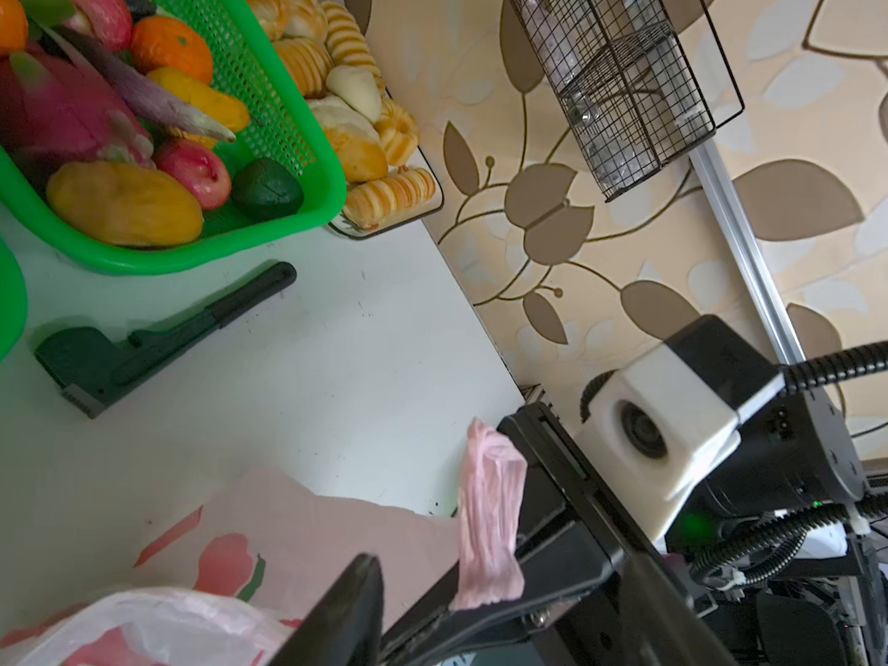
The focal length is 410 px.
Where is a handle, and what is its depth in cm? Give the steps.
Location: (278, 276)
Opposite edges: (214, 317), (293, 267)
Apparent size = √((293 − 214)² + (317 − 267)²) = 93 px
Actual size ≈ 9.9 cm
Depth = focal length × actual size ÷ apparent size = 410 × 9.9 ÷ 93 = 43.6 cm
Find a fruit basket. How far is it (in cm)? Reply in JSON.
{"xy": [205, 0], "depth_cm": 43.1}
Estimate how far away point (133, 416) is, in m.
0.340
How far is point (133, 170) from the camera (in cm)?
29.3
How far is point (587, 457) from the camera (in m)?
0.176
